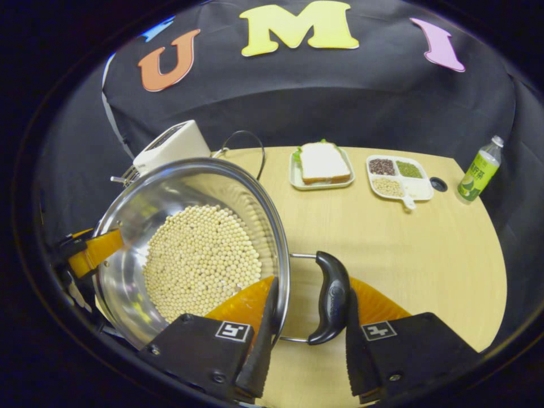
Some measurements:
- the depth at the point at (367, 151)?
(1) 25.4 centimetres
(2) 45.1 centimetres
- 2
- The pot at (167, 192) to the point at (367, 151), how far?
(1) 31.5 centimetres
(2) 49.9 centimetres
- 2
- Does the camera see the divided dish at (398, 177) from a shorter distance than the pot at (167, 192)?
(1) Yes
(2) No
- 2
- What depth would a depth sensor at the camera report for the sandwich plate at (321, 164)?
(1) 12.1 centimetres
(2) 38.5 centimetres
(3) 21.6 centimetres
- 2
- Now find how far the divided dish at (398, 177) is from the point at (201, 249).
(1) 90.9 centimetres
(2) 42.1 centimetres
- 2
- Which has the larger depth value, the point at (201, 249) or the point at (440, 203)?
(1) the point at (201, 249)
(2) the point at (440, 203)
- 2
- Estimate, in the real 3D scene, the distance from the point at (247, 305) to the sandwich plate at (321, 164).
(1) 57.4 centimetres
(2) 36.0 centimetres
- 2
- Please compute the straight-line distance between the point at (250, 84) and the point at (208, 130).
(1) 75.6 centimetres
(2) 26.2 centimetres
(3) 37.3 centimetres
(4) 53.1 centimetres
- 2
